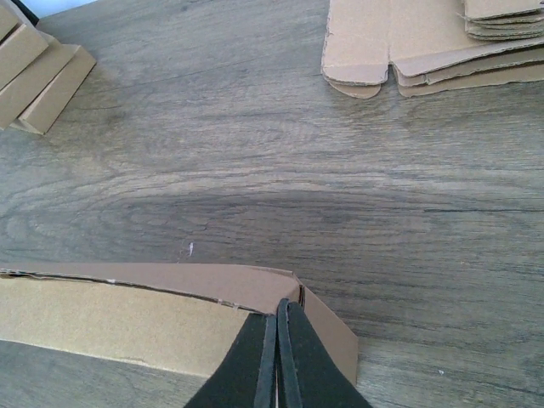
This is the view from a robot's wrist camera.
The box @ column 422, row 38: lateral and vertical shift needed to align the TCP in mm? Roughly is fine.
127 mm to the right, then 81 mm up
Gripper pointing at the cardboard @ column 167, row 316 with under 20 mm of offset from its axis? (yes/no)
No
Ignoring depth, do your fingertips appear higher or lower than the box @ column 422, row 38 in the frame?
Lower
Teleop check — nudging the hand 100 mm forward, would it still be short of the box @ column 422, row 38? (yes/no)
Yes
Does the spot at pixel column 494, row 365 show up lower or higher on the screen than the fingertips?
Lower
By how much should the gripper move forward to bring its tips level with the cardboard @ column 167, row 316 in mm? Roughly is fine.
About 16 mm
